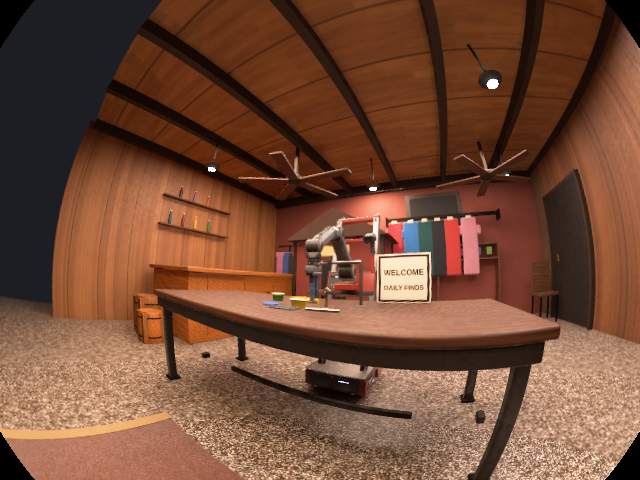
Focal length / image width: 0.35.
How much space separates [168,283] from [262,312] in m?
2.597

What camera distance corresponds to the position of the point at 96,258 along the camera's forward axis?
7.463 feet

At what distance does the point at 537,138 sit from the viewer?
2.368 m

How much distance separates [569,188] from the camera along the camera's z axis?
1864 mm

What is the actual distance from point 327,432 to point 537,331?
120.7cm

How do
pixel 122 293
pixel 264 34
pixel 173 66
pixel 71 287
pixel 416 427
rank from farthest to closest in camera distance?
pixel 122 293 > pixel 71 287 > pixel 173 66 > pixel 264 34 > pixel 416 427

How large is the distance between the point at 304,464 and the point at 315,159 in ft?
13.468

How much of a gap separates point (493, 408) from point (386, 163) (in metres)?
3.992

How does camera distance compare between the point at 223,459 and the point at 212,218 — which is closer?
the point at 223,459

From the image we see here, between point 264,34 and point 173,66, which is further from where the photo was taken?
point 173,66

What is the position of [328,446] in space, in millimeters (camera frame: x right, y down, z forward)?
(46, 1117, 852)

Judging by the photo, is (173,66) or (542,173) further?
(542,173)

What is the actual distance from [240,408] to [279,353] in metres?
1.303

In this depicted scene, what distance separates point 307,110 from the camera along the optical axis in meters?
2.805

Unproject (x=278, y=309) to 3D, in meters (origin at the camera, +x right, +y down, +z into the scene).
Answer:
(-0.221, 0.370, 1.143)

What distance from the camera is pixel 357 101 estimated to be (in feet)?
8.251

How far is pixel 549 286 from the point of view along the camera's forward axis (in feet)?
8.357

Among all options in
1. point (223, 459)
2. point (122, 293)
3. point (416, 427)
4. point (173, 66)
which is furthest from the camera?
point (122, 293)

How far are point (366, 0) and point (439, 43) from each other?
0.794 metres

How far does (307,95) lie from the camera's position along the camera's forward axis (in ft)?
8.204

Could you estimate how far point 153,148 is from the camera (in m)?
3.127

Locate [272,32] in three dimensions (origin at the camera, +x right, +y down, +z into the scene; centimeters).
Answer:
(-46.9, -204.8, 151.1)

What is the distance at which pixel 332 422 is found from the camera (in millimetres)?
1097
